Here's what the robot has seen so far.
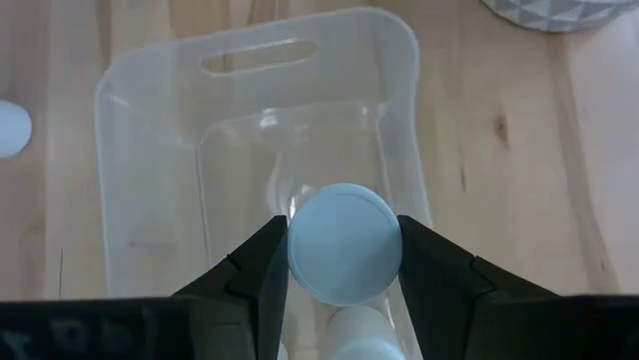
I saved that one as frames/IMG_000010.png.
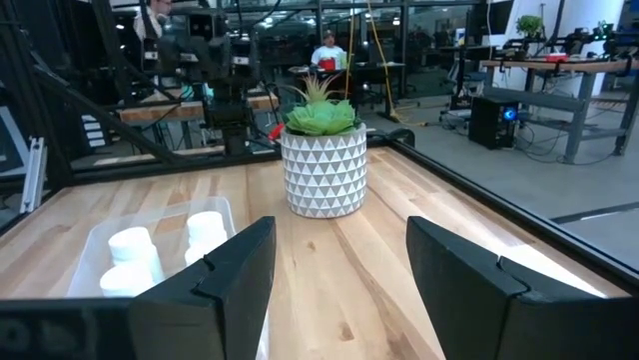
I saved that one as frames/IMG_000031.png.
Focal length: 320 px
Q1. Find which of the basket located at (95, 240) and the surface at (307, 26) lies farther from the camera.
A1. The surface at (307, 26)

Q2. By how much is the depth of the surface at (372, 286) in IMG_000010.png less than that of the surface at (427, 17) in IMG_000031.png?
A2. 402.9 cm

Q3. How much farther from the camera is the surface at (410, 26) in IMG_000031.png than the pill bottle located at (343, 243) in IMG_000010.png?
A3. 403.1 cm

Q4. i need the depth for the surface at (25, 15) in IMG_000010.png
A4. About 23.6 cm

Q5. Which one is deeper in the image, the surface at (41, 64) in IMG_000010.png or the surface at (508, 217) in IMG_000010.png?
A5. The surface at (41, 64) in IMG_000010.png

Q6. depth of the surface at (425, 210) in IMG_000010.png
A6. About 20.3 cm

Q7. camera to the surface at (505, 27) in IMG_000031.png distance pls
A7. About 347.4 cm

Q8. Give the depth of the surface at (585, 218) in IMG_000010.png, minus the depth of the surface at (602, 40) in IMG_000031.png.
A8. -277.2 cm

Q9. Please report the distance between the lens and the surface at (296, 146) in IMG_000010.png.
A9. About 21.2 cm

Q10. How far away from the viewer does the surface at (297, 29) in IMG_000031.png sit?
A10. About 390.2 cm

